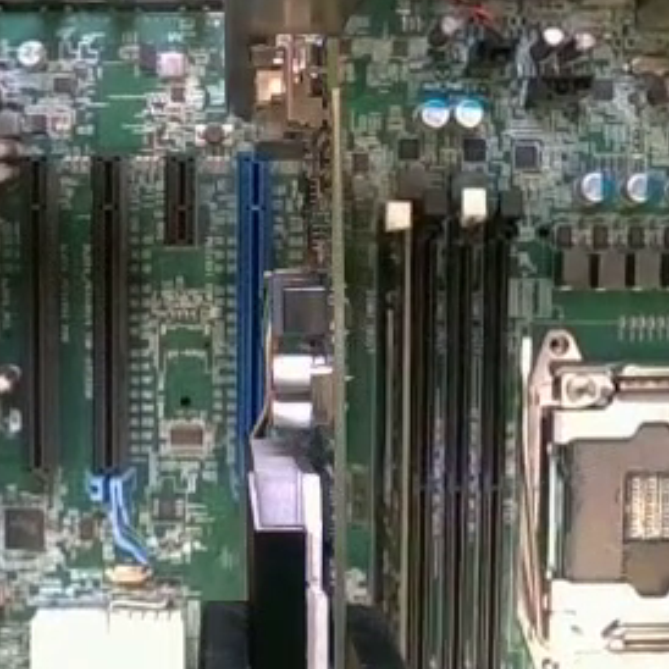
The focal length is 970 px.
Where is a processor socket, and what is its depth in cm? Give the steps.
Position in the image: (650, 535)
Edge pixels: (650, 667), (655, 367)
Size in the image = √((655 − 650)² + (667 − 367)²) = 300 px
True size ≈ 8.8 cm
Distance from the camera = focal length × true size ÷ size in the image = 970 × 8.8 ÷ 300 = 28.5 cm
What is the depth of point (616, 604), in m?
0.277
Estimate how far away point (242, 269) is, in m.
0.272
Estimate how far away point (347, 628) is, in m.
0.153
